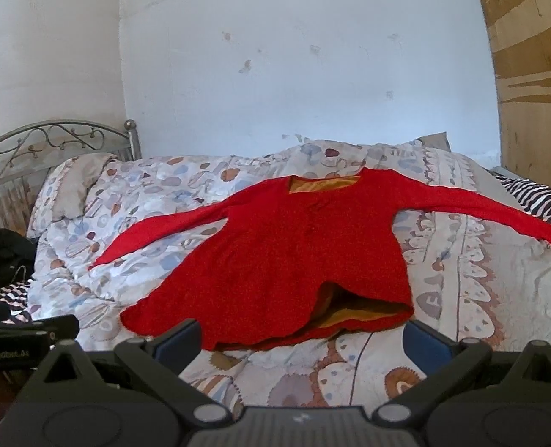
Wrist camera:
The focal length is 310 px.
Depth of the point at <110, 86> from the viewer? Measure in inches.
approx. 73 in
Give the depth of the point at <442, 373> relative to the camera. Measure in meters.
approx. 0.06 m
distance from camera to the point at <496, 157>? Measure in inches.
approx. 54 in
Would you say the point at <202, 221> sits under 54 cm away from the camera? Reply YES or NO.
NO
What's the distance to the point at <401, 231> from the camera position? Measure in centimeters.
approx. 50 cm
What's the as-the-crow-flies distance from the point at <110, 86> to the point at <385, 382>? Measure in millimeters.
approx. 2347 mm
